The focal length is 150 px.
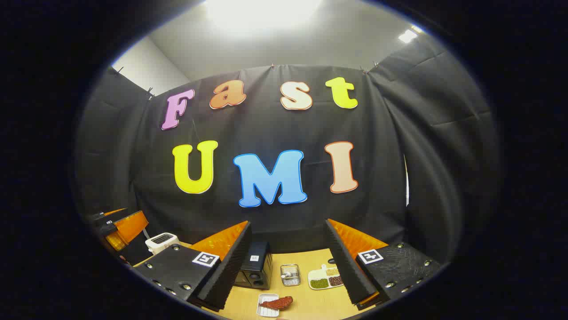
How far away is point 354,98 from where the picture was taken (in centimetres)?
69.2

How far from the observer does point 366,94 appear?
0.686 metres

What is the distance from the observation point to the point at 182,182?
60.3 centimetres

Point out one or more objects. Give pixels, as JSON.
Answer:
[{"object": "food", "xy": [277, 302]}]

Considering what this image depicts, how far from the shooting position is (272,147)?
646mm

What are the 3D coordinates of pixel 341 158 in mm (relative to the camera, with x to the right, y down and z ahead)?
(274, -26, 648)

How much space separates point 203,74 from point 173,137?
1.942 metres

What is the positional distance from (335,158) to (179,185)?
2.718 feet

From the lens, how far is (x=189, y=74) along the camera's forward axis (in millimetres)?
1537

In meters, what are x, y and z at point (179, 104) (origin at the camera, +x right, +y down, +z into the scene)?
(-0.691, -0.433, 0.652)

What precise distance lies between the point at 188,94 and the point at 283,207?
981mm

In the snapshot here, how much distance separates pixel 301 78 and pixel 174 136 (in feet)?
2.807

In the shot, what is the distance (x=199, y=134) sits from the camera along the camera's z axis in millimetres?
641

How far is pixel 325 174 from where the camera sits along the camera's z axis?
0.640 m

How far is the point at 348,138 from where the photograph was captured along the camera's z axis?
661 mm
